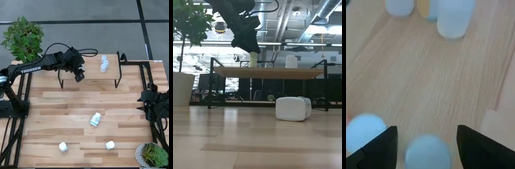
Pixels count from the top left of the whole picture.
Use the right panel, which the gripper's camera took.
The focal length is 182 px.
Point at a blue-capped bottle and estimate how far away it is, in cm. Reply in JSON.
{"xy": [426, 158], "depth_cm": 9.7}
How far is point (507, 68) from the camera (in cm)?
34.8
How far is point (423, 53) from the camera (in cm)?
19.8
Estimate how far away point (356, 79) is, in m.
0.191
